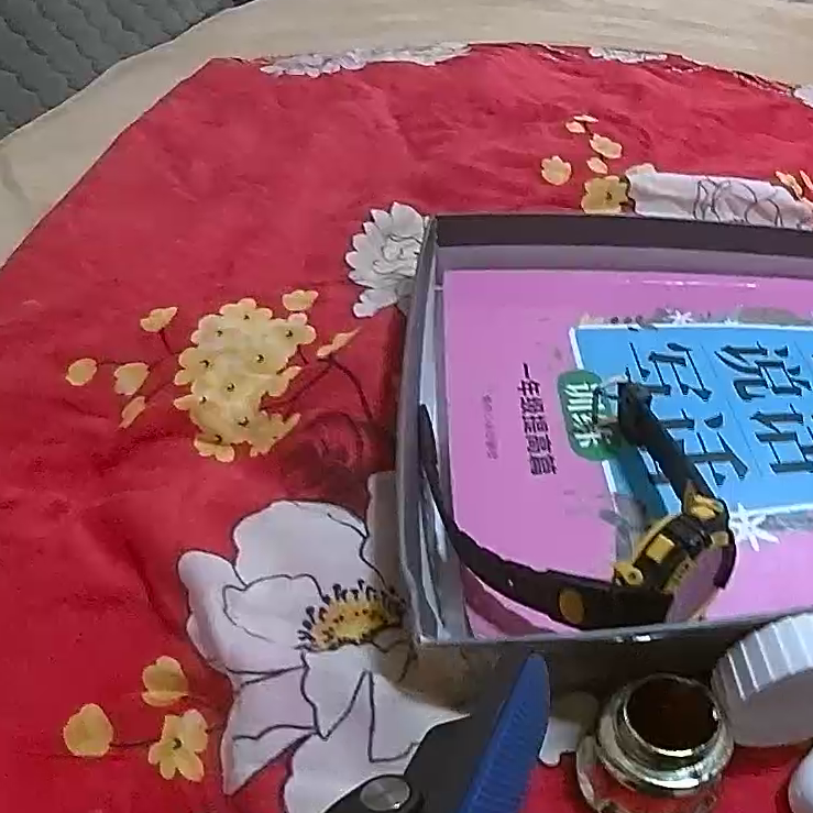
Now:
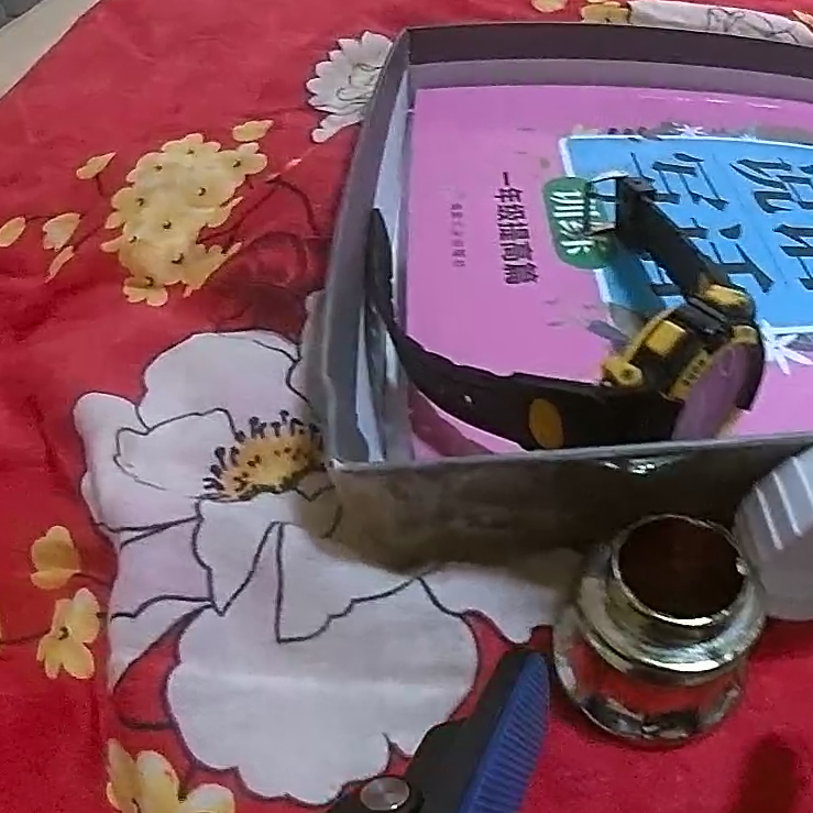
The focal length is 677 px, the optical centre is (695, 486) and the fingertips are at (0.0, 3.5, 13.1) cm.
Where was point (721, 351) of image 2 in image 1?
[701, 555]
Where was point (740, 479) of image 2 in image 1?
[715, 648]
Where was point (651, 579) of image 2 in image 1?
[649, 721]
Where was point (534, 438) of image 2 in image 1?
[562, 615]
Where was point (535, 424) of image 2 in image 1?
[563, 606]
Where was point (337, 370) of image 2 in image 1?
[411, 561]
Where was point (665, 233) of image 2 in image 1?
[659, 435]
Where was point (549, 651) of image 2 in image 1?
[573, 771]
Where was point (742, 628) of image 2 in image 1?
[716, 756]
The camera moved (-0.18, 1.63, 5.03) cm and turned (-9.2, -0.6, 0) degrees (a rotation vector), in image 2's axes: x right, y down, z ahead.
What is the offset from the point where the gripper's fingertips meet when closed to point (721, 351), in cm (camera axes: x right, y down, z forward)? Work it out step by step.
In image 1: (701, 555)
Lens distortion: small
With the camera's turn undone = (701, 555) rotated by (9.2, 0.6, 0) degrees = (708, 446)
Parallax in y = 446 − 351 = 95 px
Pixels from centre = 446 − 486 = -40 px
Depth = (focal length × move down − pixels from centre × move ahead) ÷ parallax = (677 × 1.63 − (-40) × 5.03) ÷ 95 = (1103.51 − (-201.2)) ÷ 95 = 1304.71 ÷ 95 = 13.7 cm
Right of the camera = (x − centre x) × depth ÷ focal length = (721 − 695) × 13.7 ÷ 677 = 0.5 cm
Down from the camera = (y − centre y) × depth ÷ focal length = (351 − 486) × 13.7 ÷ 677 = -2.7 cm
From the fingertips = (right, down, depth) − fingertips = (0.5, -2.7, 13.7) − (0.0, 3.5, 13.1) = (0.5, -6.2, 0.6) cm
Between the fingers? no
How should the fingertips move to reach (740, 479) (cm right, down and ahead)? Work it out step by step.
In image 1: (715, 648)
Lens distortion: small
With the camera's turn undone = (715, 648) rotated by (9.2, 0.6, 0) degrees = (722, 536)
Parallax in y = 536 − 479 = 57 px
Pixels from centre = 536 − 486 = 50 px
Depth = (focal length × move down − pixels from centre × move ahead) ÷ parallax = (677 × 1.63 − 50 × 5.03) ÷ 57 = (1103.51 − 251.5) ÷ 57 = 852.01 ÷ 57 = 14.9 cm
Right of the camera = (x − centre x) × depth ÷ focal length = (740 − 695) × 14.9 ÷ 677 = 1.0 cm
Down from the camera = (y − centre y) × depth ÷ focal length = (479 − 486) × 14.9 ÷ 677 = -0.2 cm
From the fingertips = (right, down, depth) − fingertips = (1.0, -0.2, 14.9) − (0.0, 3.5, 13.1) = (1.0, -3.7, 1.8) cm
Between the fingers? no
